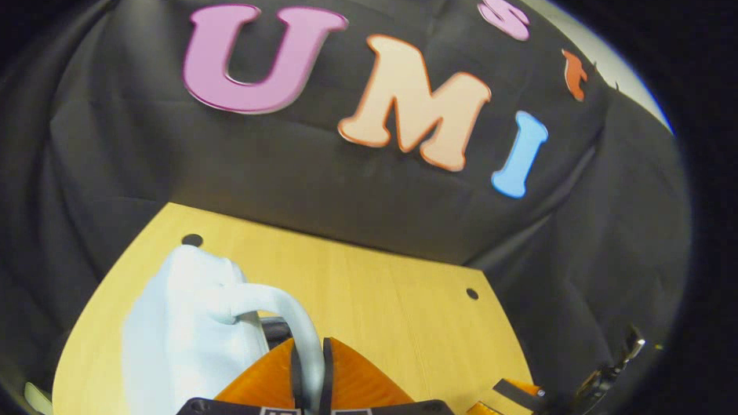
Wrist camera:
Q1. how far between pixel (x=365, y=343) and pixel (x=142, y=156)
Use meters. Just the number.
A1. 0.722

Q2. how far between pixel (x=498, y=106) and pixel (x=314, y=375)
Use meters. Just the number.
A2. 0.708

Q3. how far between pixel (x=467, y=234) and pixel (x=480, y=254)
Use meters. Just the number.
A3. 0.127

Q4. Determine whether pixel (x=142, y=156) is located at a distance greater than 0.2m from the camera. True or false?
A4. true

Q5. is the camera less than 1.3m away from pixel (x=467, y=234)
True or false?
A5. true

